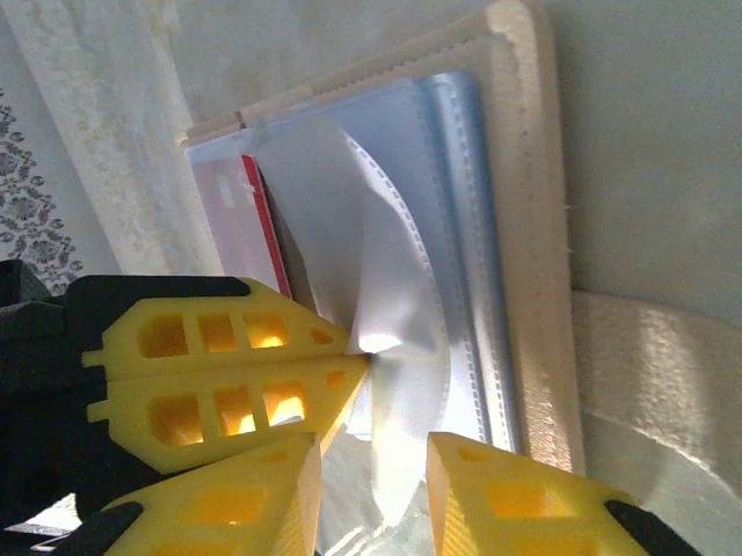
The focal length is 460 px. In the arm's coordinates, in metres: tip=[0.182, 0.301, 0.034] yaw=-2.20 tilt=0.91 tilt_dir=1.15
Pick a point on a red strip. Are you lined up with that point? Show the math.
Red strip: pixel (266, 218)
Going straight down, the gripper lands at: (435, 412)
Error right in the image ≈ -0.072 m
Error up in the image ≈ 0.021 m
Image right, in the arm's axes = (cos(yaw), sin(yaw)) = (cos(-2.20), sin(-2.20)) = (-0.589, -0.808)
Image up, in the arm's axes = (-sin(yaw), cos(yaw)) = (0.808, -0.589)
Move = error right × image right + error up × image up = -0.072 × (-0.589, -0.808) + 0.021 × (0.808, -0.589) = (0.059, 0.046) m
Target = tip + move = (0.182, 0.301) + (0.059, 0.046) = (0.241, 0.347) m
Length of the move = √(0.059² + 0.046²) = 0.075 m
Lined up (within 0.02 m)? 0.075 ≥ 0.02, so no
